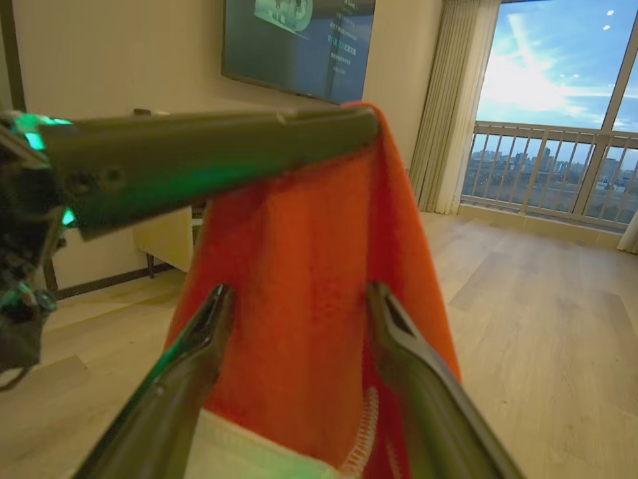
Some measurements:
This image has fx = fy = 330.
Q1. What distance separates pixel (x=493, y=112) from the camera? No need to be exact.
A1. Approx. 368 centimetres.

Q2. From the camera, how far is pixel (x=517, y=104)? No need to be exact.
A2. Approx. 358 centimetres.

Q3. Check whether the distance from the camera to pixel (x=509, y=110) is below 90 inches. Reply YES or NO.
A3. NO.

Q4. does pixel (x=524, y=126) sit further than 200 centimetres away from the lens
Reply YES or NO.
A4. YES.

